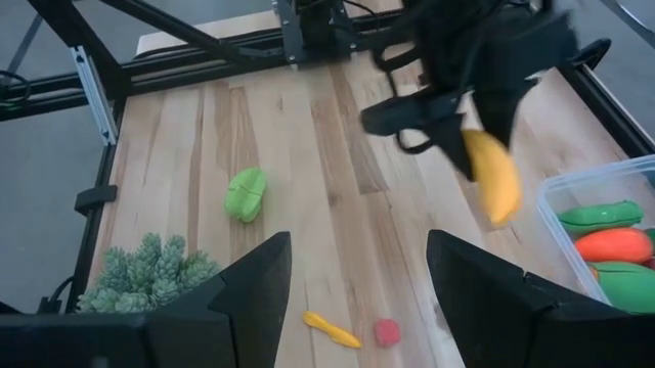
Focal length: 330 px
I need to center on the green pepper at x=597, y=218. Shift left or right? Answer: Right.
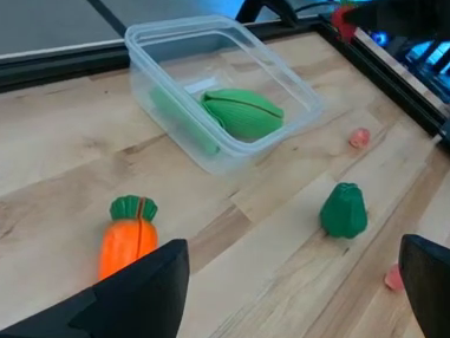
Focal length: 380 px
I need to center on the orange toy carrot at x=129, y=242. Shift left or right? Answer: Left.
